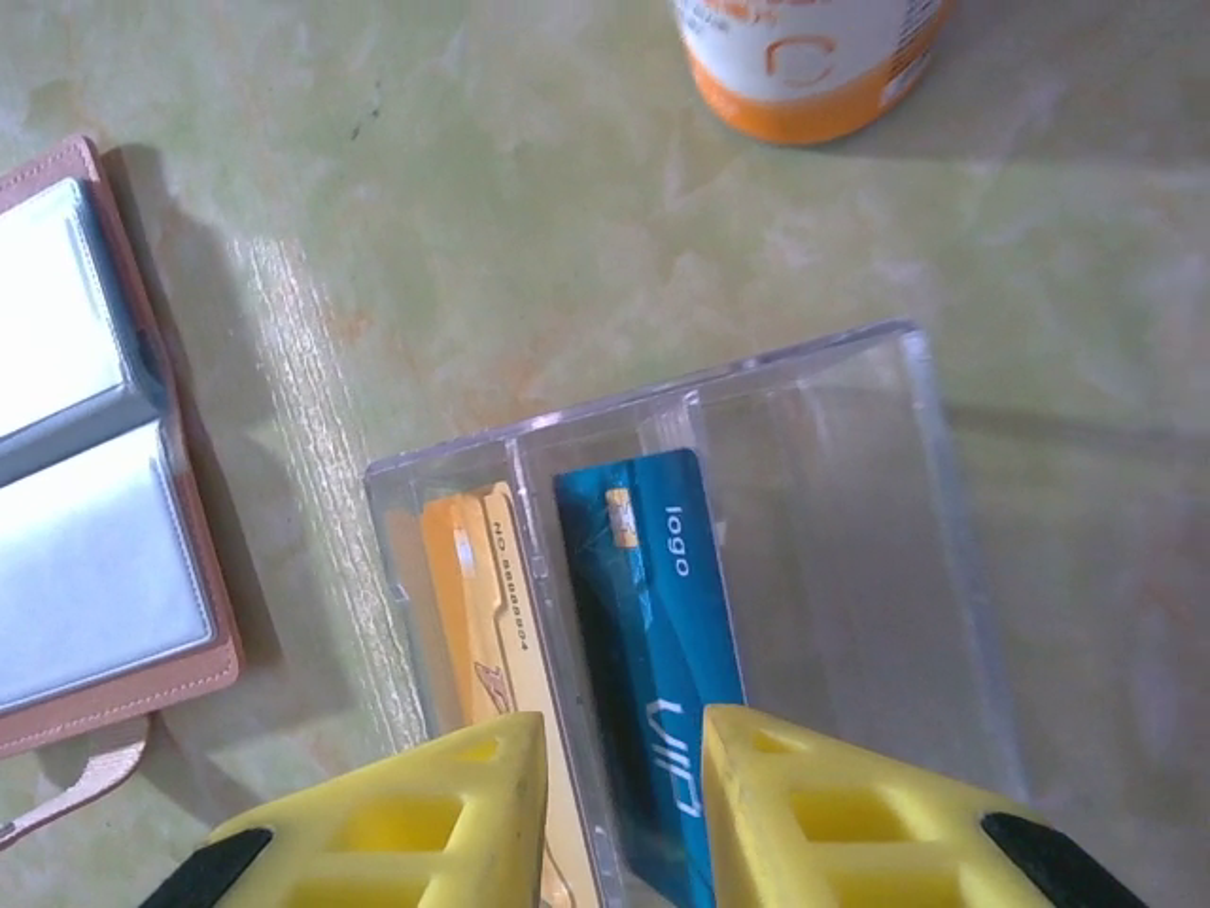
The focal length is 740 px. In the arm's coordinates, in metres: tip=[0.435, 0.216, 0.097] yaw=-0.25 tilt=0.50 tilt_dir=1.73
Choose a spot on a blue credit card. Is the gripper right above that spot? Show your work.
Blue credit card: pixel (632, 515)
Where the gripper would land: (665, 672)
Error right in the image ≈ -0.005 m
Error up in the image ≈ 0.028 m
Image right, in the arm's axes = (cos(yaw), sin(yaw)) = (cos(-0.25), sin(-0.25)) = (0.969, -0.247)
Image up, in the arm's axes = (-sin(yaw), cos(yaw)) = (0.247, 0.969)
Move = error right * image right + error up * image up = -0.005 * (0.969, -0.247) + 0.028 * (0.247, 0.969) = (0.002, 0.028) m
New position = tip + move = (0.435, 0.216) + (0.002, 0.028) = (0.437, 0.244) m
Length of the move = sqrt(0.002^2 + 0.028^2) = 0.028 m
Lined up (within 0.02 m)? 0.028 >= 0.02, so no
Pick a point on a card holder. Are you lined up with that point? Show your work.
Card holder: pixel (116, 610)
Where the gripper would land: (665, 672)
Error right in the image ≈ -0.157 m
Error up in the image ≈ 0.001 m
Image right, in the arm's axes = (cos(yaw), sin(yaw)) = (cos(-0.25), sin(-0.25)) = (0.969, -0.247)
Image up, in the arm's axes = (-sin(yaw), cos(yaw)) = (0.247, 0.969)
Move = error right * image right + error up * image up = -0.157 * (0.969, -0.247) + 0.001 * (0.247, 0.969) = (-0.152, 0.040) m
New position = tip + move = (0.435, 0.216) + (-0.152, 0.040) = (0.283, 0.256) m
Length of the move = sqrt((-0.152)^2 + 0.040^2) = 0.157 m
Lined up (within 0.02 m)? 0.157 >= 0.02, so no
